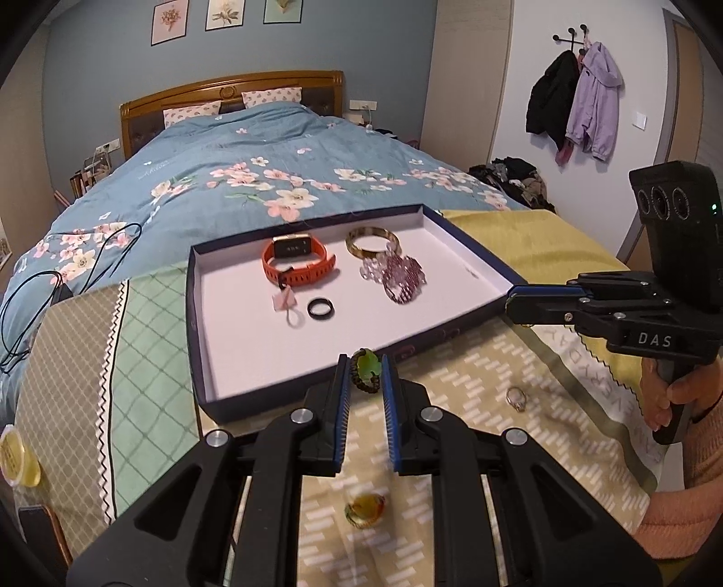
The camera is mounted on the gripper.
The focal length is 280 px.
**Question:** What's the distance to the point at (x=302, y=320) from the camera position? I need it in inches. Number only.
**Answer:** 9.0

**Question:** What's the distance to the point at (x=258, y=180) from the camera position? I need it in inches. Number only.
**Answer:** 24.4

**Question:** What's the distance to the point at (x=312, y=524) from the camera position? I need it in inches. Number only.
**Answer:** 4.4

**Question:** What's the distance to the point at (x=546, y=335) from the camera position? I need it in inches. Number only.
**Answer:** 9.3

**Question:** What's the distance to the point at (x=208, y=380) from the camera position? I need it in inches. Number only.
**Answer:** 6.5

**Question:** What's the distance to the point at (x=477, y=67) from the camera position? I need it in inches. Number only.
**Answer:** 59.9

